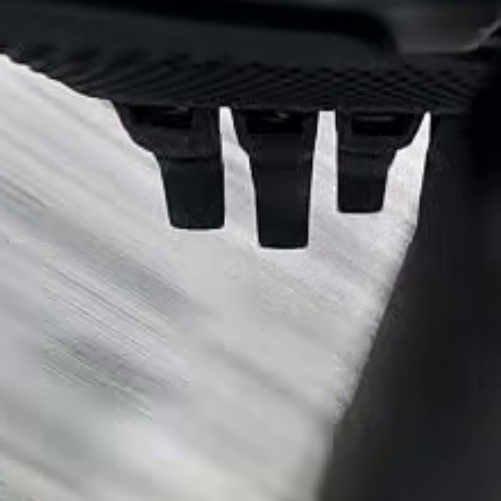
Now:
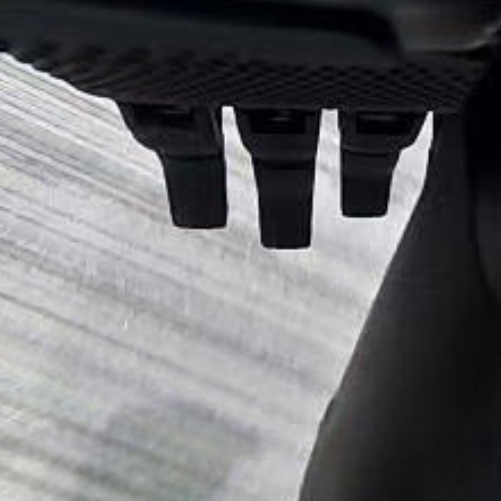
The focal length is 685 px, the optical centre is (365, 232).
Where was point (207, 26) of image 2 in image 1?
on the gripper
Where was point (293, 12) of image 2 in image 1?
on the gripper
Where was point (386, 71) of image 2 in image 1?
on the gripper
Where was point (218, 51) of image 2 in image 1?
on the gripper
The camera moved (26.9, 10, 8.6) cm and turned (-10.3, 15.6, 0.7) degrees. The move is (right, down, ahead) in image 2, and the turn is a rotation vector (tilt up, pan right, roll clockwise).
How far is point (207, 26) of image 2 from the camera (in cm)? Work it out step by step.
In image 1: it moves with the camera, so can't triangulate
Depth by eye ~ 6.6 cm
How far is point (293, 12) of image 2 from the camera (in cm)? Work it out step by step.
In image 1: it moves with the camera, so can't triangulate
Depth by eye ~ 6.4 cm
